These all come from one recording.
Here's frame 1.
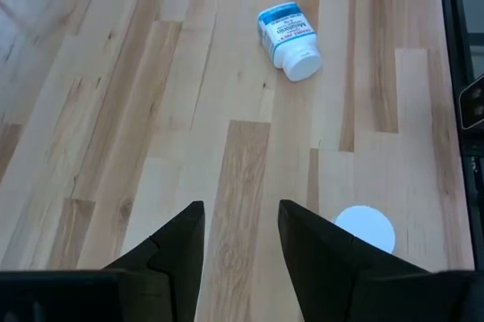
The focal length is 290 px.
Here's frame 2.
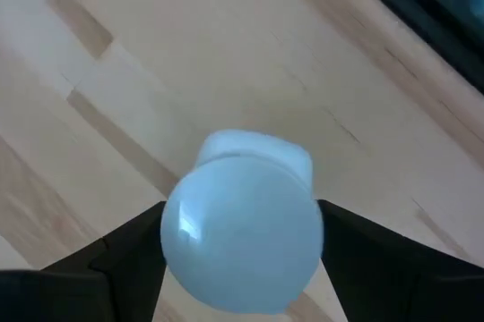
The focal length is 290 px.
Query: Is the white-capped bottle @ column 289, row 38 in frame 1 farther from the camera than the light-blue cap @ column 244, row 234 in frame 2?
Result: yep
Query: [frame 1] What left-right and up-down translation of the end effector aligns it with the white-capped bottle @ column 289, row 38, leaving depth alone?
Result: right 7.0 cm / up 7.7 cm
